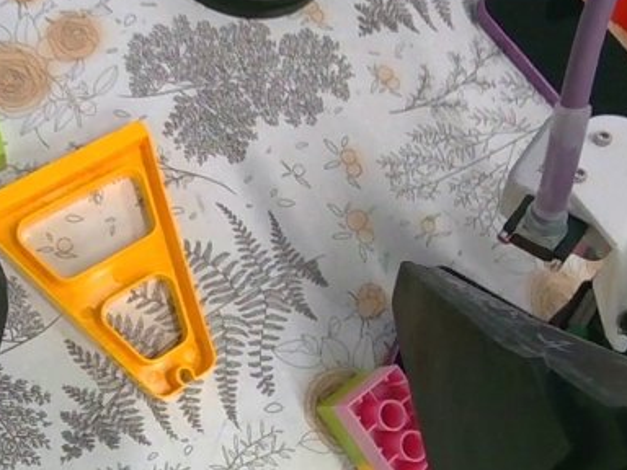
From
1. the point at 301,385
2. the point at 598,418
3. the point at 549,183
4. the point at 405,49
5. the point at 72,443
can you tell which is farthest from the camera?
the point at 405,49

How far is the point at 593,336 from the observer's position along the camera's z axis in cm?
28.0

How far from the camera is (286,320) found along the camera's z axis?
1.190ft

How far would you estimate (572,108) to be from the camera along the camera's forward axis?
237 mm

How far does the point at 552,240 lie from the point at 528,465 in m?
0.176

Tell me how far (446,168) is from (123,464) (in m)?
0.240

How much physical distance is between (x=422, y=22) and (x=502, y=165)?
101mm

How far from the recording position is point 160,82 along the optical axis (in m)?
0.370

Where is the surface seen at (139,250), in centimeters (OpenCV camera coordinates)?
(-8.7, 0.8, 34.0)

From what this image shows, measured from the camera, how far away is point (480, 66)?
0.449 metres

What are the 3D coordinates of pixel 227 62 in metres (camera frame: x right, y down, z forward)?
(-0.049, -0.097, 0.387)

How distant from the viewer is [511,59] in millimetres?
457

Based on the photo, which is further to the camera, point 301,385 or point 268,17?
point 268,17

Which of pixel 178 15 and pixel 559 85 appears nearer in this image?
pixel 178 15

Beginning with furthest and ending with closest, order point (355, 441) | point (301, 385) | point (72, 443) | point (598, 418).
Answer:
point (301, 385) > point (355, 441) > point (72, 443) > point (598, 418)

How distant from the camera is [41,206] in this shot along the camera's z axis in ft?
1.078

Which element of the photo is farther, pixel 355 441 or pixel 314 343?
pixel 314 343

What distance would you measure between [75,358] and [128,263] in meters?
0.051

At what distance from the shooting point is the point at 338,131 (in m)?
0.402

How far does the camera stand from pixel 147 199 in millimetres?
340

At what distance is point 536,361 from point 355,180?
306 millimetres

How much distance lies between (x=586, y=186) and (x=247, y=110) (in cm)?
19.2

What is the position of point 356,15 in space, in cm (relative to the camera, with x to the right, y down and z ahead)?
(2.5, -13.3, 42.6)
